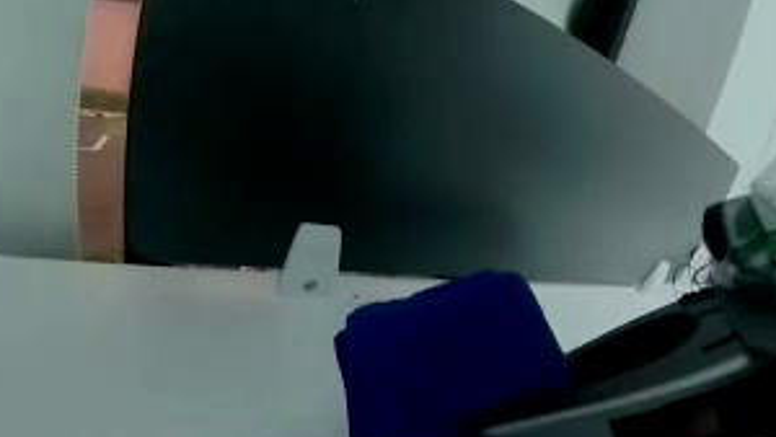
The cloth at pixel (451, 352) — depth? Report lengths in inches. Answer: Close to 5.4 in.
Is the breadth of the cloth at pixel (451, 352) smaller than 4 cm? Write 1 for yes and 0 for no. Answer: 0
